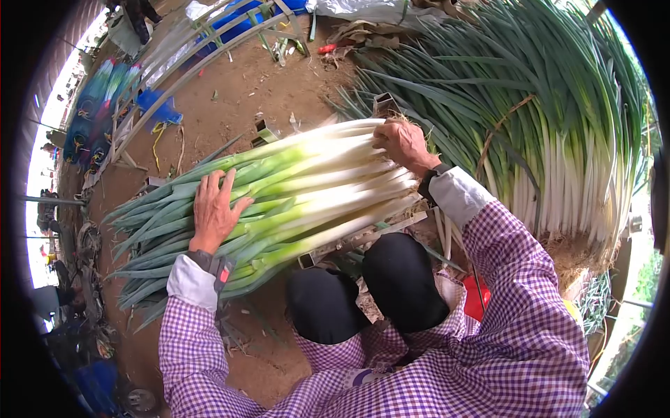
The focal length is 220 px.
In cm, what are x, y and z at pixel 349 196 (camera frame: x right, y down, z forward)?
(1.6, -0.9, 41.6)

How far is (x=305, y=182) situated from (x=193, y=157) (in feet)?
2.89

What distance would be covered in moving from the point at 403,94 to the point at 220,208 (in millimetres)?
754

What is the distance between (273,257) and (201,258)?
14.7cm

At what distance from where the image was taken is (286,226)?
0.41m

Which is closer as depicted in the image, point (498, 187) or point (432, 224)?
point (498, 187)

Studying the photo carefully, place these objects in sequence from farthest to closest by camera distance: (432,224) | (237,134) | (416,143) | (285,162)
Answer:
(237,134) → (432,224) → (285,162) → (416,143)

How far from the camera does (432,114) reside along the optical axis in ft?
2.29

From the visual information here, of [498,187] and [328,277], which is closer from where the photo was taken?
[328,277]

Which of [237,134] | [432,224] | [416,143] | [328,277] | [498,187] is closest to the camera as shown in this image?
[328,277]

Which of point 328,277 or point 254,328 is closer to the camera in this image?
point 328,277

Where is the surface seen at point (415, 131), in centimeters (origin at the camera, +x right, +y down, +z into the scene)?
(14.5, -13.9, 39.1)

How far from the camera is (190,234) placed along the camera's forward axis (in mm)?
375

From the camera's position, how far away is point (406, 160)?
38.7 cm

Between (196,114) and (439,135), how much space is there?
121.8 centimetres

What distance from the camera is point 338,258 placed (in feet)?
2.52

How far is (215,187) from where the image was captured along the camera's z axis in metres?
0.36

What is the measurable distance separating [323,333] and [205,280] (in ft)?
0.69

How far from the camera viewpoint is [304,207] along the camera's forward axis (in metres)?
0.41

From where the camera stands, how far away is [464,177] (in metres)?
0.30

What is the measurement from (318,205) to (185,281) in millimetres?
281

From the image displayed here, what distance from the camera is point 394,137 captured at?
38.5cm

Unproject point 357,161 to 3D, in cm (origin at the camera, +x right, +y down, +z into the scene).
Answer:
(3.6, -8.9, 46.7)
